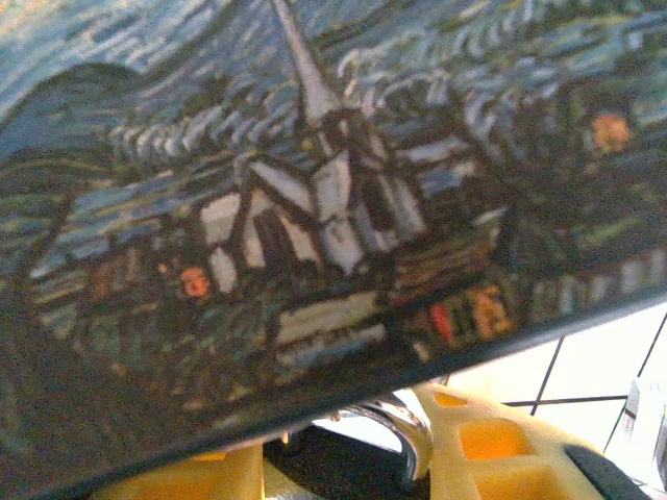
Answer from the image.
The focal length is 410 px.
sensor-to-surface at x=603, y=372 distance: 11.9 inches
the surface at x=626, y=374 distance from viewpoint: 12.3 inches
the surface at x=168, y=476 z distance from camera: 2.3 inches
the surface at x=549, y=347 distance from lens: 10.8 inches
